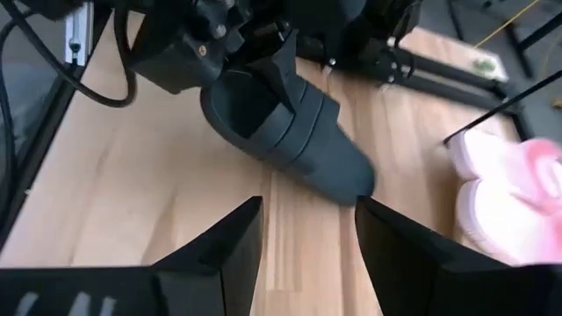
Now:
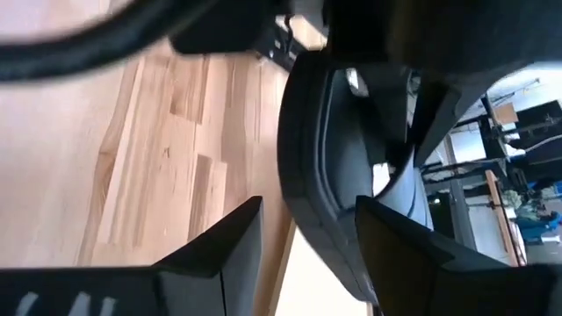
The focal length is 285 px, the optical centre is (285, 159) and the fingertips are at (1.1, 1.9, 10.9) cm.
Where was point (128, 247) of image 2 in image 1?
[291, 293]
